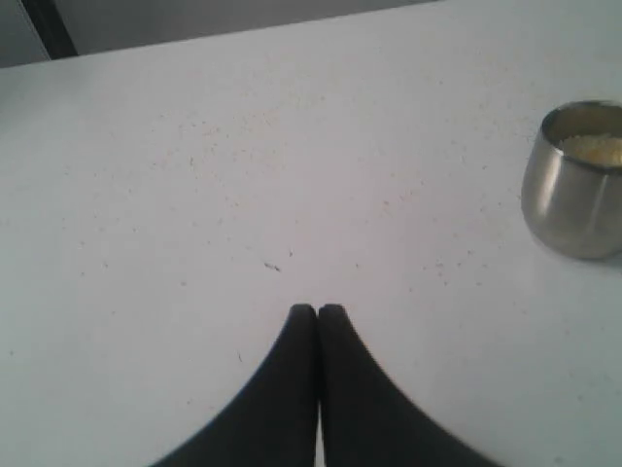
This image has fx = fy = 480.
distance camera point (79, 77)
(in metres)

Roughly 0.630 metres.

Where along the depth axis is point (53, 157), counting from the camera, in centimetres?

Estimated at 48.2 centimetres.

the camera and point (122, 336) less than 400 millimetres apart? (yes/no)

yes

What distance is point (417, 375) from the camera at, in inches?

Roughly 10.1 inches.

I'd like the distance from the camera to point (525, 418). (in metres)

Looks like 0.234 metres.

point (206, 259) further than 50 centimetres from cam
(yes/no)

no

